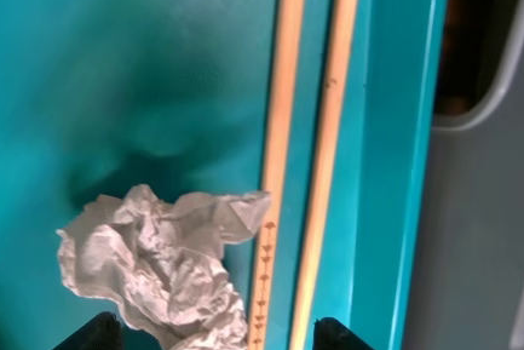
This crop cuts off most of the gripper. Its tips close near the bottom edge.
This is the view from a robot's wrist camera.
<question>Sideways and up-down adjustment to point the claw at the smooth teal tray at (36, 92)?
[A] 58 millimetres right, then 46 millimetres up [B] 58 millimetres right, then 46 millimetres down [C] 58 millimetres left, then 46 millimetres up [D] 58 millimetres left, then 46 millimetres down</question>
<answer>[C] 58 millimetres left, then 46 millimetres up</answer>
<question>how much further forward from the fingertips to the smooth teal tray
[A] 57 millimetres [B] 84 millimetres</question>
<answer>[A] 57 millimetres</answer>
